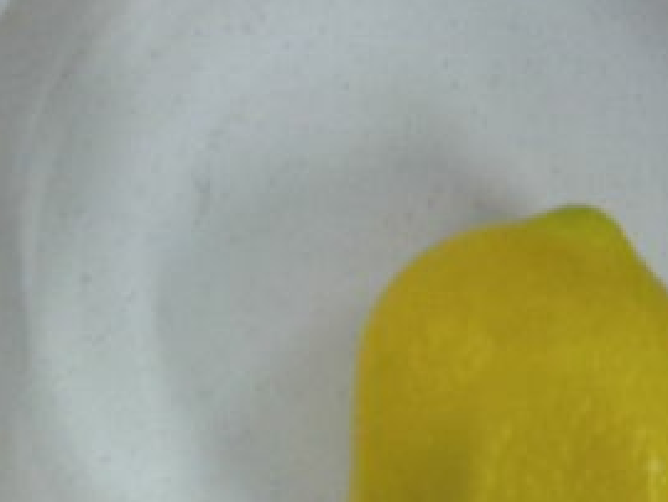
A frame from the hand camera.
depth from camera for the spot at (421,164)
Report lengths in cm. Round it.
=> Relative to the camera, the spot at (421,164) sits at a depth of 22 centimetres.
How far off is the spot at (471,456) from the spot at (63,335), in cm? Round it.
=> The spot at (63,335) and the spot at (471,456) are 8 centimetres apart.
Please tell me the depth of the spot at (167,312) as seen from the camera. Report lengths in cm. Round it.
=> From where the picture was taken, the spot at (167,312) is about 23 centimetres away.
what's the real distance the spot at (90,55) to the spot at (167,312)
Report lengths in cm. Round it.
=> Going straight from the spot at (90,55) to the spot at (167,312) covers 5 centimetres.
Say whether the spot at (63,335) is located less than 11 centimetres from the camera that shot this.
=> no
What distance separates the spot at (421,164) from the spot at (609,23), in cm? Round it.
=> The actual distance between the spot at (421,164) and the spot at (609,23) is close to 4 centimetres.
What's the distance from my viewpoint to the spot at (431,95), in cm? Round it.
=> The spot at (431,95) lies at roughly 22 centimetres from the camera.
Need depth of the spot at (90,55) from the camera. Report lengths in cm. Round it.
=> The estimated depth of the spot at (90,55) from the camera is 21 centimetres.
